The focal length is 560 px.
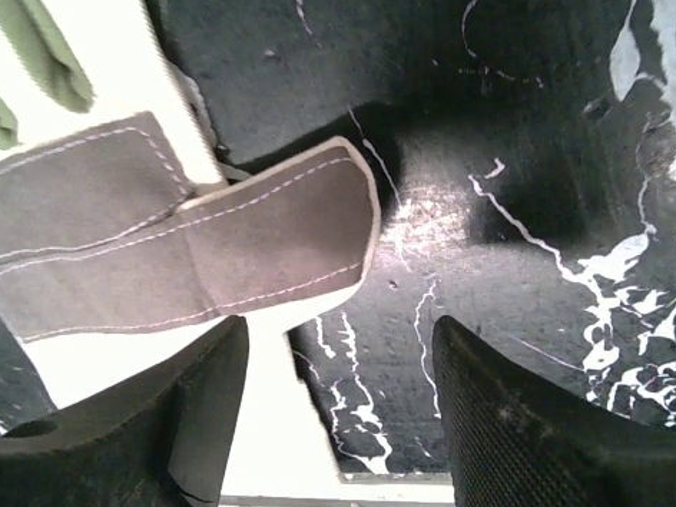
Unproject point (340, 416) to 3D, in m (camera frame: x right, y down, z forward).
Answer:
(0.001, 0.065, 0.223)

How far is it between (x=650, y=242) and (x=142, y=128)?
15.2 centimetres

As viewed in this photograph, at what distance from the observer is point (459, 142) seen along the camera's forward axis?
153 millimetres

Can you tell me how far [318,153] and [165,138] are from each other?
53 mm

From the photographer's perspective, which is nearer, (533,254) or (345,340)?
(533,254)

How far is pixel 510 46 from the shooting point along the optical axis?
0.450 ft

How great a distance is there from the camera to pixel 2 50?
0.168 metres

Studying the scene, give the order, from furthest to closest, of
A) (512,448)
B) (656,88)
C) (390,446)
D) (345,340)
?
(390,446), (345,340), (656,88), (512,448)

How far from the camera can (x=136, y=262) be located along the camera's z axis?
19.5 centimetres

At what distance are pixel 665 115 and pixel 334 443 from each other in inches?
6.70

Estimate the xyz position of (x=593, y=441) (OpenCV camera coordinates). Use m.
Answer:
(0.031, 0.023, 0.067)

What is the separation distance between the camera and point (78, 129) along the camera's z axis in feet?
0.585

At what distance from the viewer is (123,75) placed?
0.167 meters

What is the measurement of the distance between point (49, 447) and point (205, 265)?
12.3 centimetres

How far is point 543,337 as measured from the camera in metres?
0.176

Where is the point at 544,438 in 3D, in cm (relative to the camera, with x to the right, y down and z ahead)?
(2.6, 2.4, 7.1)

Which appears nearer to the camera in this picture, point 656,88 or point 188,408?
point 188,408

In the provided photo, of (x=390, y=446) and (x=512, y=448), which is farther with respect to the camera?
(x=390, y=446)

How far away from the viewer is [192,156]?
0.580ft

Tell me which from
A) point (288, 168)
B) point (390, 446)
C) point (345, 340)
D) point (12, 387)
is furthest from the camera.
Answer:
point (12, 387)

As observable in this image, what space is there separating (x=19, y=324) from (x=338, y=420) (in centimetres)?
14.4

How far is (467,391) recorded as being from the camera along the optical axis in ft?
0.362
